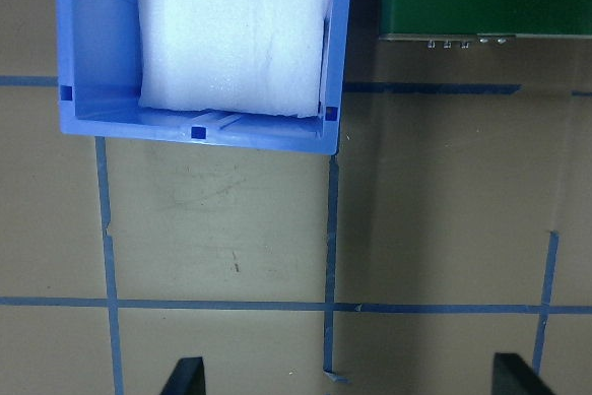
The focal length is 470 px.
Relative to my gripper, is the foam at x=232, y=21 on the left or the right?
Left
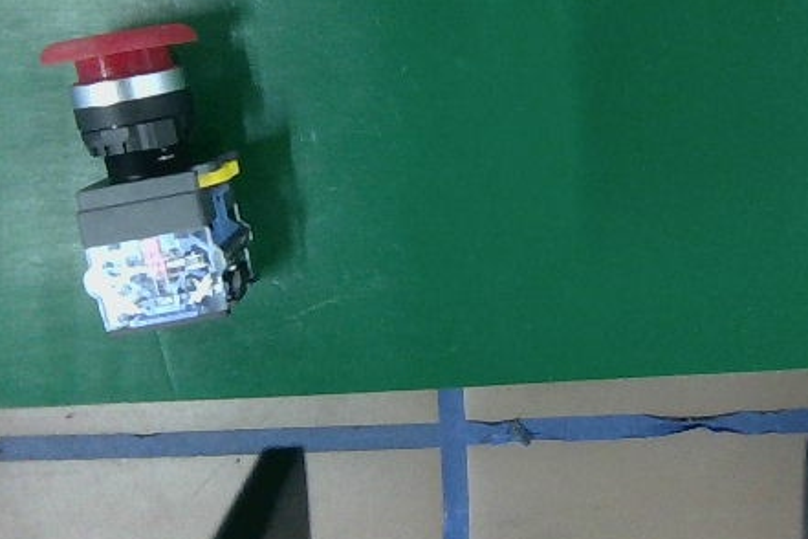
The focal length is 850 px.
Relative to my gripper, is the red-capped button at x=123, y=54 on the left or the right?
Left
